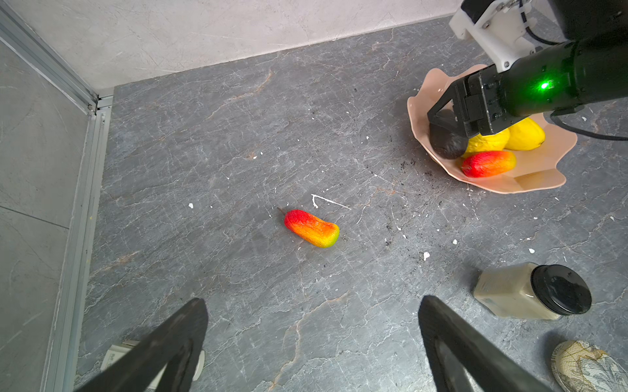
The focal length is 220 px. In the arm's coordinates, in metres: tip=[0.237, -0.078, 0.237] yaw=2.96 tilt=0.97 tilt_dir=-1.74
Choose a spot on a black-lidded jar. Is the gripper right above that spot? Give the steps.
Black-lidded jar: pixel (530, 291)
Spot straight below the gripper: (315, 317)
Error right in the picture ≈ 0.220 m
Error up in the picture ≈ 0.019 m
Picture right, in the arm's axes = (cos(yaw), sin(yaw)) = (cos(2.96), sin(2.96)) = (-0.984, 0.181)
Picture up, in the arm's axes = (-sin(yaw), cos(yaw)) = (-0.181, -0.984)
Move = error right × picture right + error up × picture up = 0.220 × (-0.984, 0.181) + 0.019 × (-0.181, -0.984) = (-0.220, 0.021) m
Goal = tip + move = (0.237, -0.078) + (-0.220, 0.021) = (0.017, -0.057) m
Distance to move = √((-0.220)² + 0.021²) = 0.221 m
Lined up (within 0.02 m)? 0.221 ≥ 0.02, so no
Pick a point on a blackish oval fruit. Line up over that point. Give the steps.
Blackish oval fruit: pixel (445, 142)
Spot straight below the gripper: (315, 317)
Error right in the picture ≈ 0.216 m
Error up in the picture ≈ 0.232 m
Picture right, in the arm's axes = (cos(yaw), sin(yaw)) = (cos(2.96), sin(2.96)) = (-0.984, 0.181)
Picture up, in the arm's axes = (-sin(yaw), cos(yaw)) = (-0.181, -0.984)
Move = error right × picture right + error up × picture up = 0.216 × (-0.984, 0.181) + 0.232 × (-0.181, -0.984) = (-0.255, -0.189) m
Goal = tip + move = (0.237, -0.078) + (-0.255, -0.189) = (-0.018, -0.267) m
Distance to move = √((-0.255)² + (-0.189)²) = 0.317 m
Lined up before the move (within 0.02 m)? 0.317 ≥ 0.02, so no
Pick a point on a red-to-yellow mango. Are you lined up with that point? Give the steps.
Red-to-yellow mango: pixel (488, 163)
Spot straight below the gripper: (315, 317)
Error right in the picture ≈ 0.264 m
Error up in the picture ≈ 0.188 m
Picture right, in the arm's axes = (cos(yaw), sin(yaw)) = (cos(2.96), sin(2.96)) = (-0.984, 0.181)
Picture up, in the arm's axes = (-sin(yaw), cos(yaw)) = (-0.181, -0.984)
Move = error right × picture right + error up × picture up = 0.264 × (-0.984, 0.181) + 0.188 × (-0.181, -0.984) = (-0.294, -0.137) m
Goal = tip + move = (0.237, -0.078) + (-0.294, -0.137) = (-0.057, -0.215) m
Distance to move = √((-0.294)² + (-0.137)²) = 0.324 m
Lined up (within 0.02 m)? 0.324 ≥ 0.02, so no
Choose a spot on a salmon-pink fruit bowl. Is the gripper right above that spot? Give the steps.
Salmon-pink fruit bowl: pixel (530, 185)
Spot straight below the gripper: (315, 317)
Error right in the picture ≈ 0.328 m
Error up in the picture ≈ 0.161 m
Picture right, in the arm's axes = (cos(yaw), sin(yaw)) = (cos(2.96), sin(2.96)) = (-0.984, 0.181)
Picture up, in the arm's axes = (-sin(yaw), cos(yaw)) = (-0.181, -0.984)
Move = error right × picture right + error up × picture up = 0.328 × (-0.984, 0.181) + 0.161 × (-0.181, -0.984) = (-0.352, -0.099) m
Goal = tip + move = (0.237, -0.078) + (-0.352, -0.099) = (-0.115, -0.177) m
Distance to move = √((-0.352)² + (-0.099)²) = 0.366 m
Lined up (within 0.02 m)? 0.366 ≥ 0.02, so no
